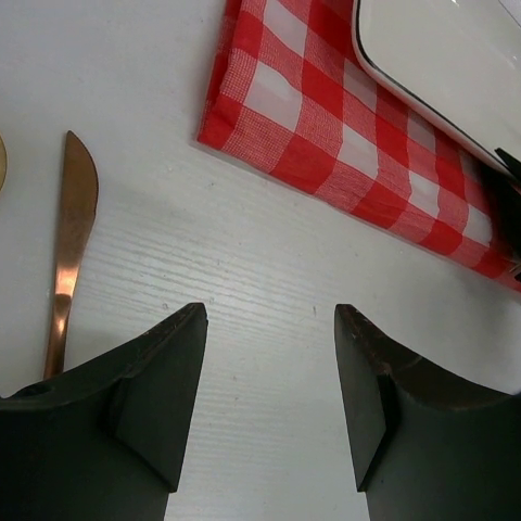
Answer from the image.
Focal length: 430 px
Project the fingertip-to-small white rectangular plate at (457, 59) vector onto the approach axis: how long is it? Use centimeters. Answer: Around 28.9 cm forward.
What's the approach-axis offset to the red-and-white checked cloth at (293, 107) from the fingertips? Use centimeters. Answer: Something like 13.2 cm.
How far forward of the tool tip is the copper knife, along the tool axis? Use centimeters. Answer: Roughly 6.4 cm.
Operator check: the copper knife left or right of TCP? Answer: Left, as far as I can tell.
